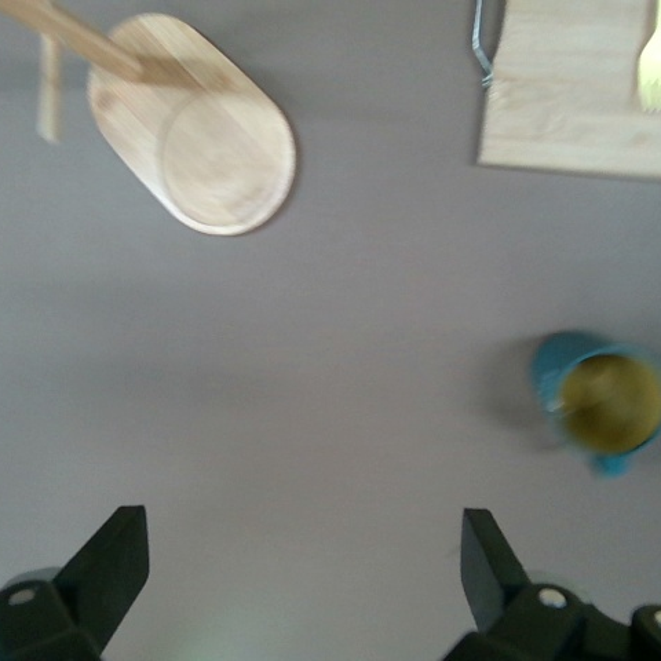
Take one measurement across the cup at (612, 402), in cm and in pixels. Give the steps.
True size ≈ 11.7 cm
Edges: (546, 338), (651, 439)
Size in pixels = √((651 − 546)² + (439 − 338)²) = 146 px
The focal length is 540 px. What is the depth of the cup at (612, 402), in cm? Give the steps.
Depth = focal length × true size / size in pixels = 540 × 11.7 / 146 = 43.3 cm
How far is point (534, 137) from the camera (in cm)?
43.2
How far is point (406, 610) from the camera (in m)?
0.540
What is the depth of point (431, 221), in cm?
47.1
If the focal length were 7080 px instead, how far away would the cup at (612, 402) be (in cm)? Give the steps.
Depth = focal length × true size / size in pixels = 7080 × 11.7 / 146 = 567.4 cm
